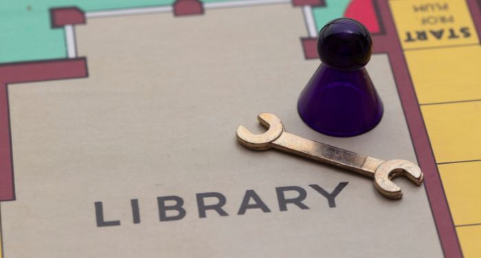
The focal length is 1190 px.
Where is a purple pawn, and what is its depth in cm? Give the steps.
Location: (341, 82)
Endpoints: (337, 135), (345, 19)
Size in pixels = √((345 - 337)² + (135 - 19)²) = 116 px
Real size ≈ 2.2 cm
Depth = focal length · real size / size in pixels = 1190 · 2.2 / 116 = 22.6 cm
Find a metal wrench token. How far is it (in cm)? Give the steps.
Location: (331, 155)
Endpoints: (239, 126), (420, 183)
Size in pixels = √((420 - 239)² + (183 - 126)²) = 190 px
Real size ≈ 3.6 cm
Depth = focal length · real size / size in pixels = 1190 · 3.6 / 190 = 22.5 cm
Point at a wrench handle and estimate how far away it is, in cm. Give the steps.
Location: (328, 153)
Endpoints: (275, 140), (378, 166)
Size in pixels = √((378 - 275)² + (166 - 140)²) = 106 px
Real size ≈ 2.0 cm
Depth = focal length · real size / size in pixels = 1190 · 2.0 / 106 = 22.5 cm
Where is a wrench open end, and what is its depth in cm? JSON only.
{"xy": [394, 173], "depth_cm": 22.6}
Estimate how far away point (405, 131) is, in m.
0.23
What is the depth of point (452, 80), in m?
0.24
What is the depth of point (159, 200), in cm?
22.4
